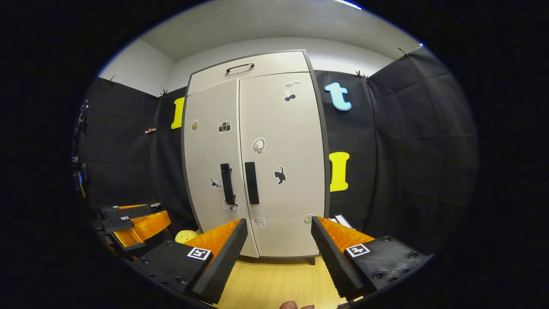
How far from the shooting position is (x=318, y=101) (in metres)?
0.39

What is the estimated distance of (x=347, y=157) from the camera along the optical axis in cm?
90.6

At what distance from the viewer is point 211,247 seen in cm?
7.5

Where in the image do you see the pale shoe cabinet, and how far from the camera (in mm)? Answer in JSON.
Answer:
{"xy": [282, 141], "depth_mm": 398}

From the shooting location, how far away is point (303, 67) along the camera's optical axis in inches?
15.49

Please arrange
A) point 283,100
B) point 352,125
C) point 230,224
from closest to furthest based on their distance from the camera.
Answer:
point 230,224 < point 283,100 < point 352,125

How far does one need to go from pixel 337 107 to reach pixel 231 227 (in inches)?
41.25

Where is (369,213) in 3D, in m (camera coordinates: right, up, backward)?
(0.831, -0.558, -0.910)

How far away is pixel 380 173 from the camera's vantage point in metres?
0.85

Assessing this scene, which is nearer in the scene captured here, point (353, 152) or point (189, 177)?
point (189, 177)

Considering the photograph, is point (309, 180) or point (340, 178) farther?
point (340, 178)

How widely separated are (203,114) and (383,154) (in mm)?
1160

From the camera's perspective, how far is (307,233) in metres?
0.40

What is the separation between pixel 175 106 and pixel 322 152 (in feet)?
4.25

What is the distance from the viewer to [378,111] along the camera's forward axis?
2.675 ft

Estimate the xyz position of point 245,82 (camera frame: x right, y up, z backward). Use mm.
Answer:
(-102, 300, -406)

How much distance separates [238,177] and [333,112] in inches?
33.85

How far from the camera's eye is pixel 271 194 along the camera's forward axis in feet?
1.33
